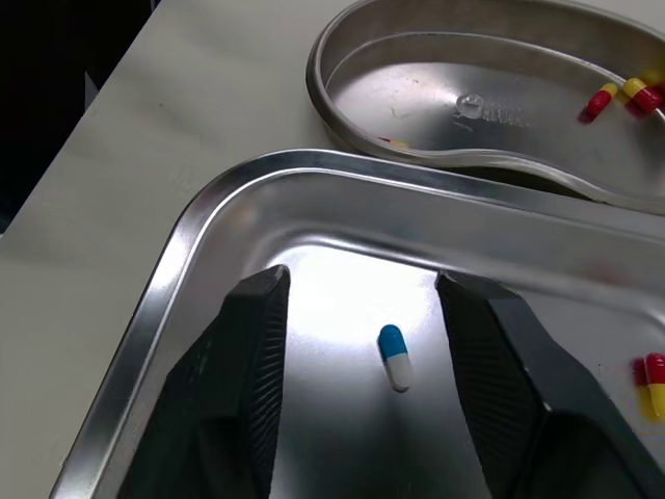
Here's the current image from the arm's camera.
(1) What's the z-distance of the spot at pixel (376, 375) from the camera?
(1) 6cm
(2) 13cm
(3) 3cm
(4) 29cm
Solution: (2) 13cm
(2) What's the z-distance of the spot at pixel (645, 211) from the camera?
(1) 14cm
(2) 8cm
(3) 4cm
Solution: (1) 14cm
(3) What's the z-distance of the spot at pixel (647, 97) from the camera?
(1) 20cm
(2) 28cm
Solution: (1) 20cm
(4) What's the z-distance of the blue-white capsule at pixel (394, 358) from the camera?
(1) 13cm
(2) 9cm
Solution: (1) 13cm
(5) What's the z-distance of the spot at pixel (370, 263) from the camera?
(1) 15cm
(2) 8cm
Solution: (1) 15cm
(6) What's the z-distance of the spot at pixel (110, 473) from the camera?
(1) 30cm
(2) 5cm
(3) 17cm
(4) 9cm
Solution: (4) 9cm
